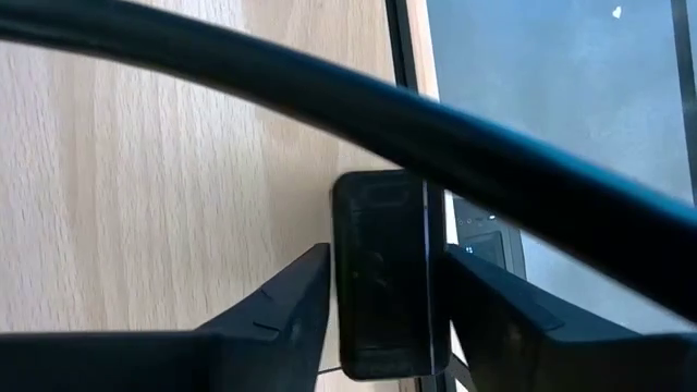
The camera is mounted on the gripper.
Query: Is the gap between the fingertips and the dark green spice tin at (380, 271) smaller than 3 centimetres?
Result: yes
